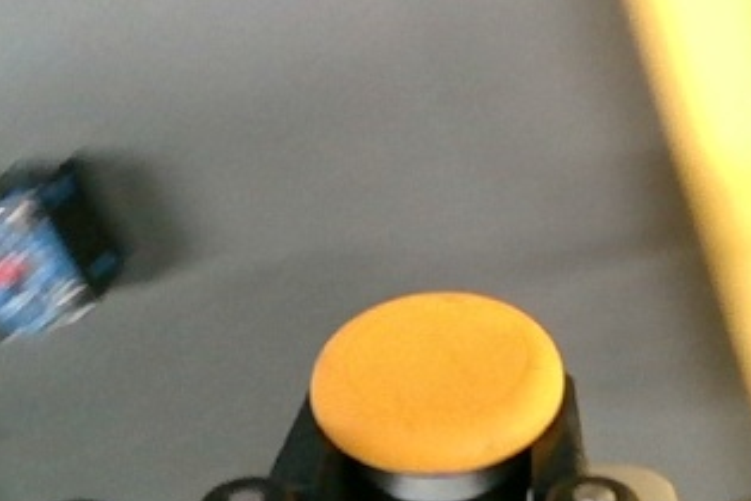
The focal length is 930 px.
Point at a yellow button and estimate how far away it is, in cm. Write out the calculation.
Location: (442, 380)
Opposite edges: (311, 384), (563, 384)
Size in the image = 563 - 311 = 252 px
Real size ≈ 3.6 cm
Distance = focal length × real size / size in the image = 930 × 3.6 / 252 = 13.3 cm
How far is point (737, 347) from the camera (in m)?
0.262
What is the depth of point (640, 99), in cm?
23.6
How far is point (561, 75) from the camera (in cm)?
23.4
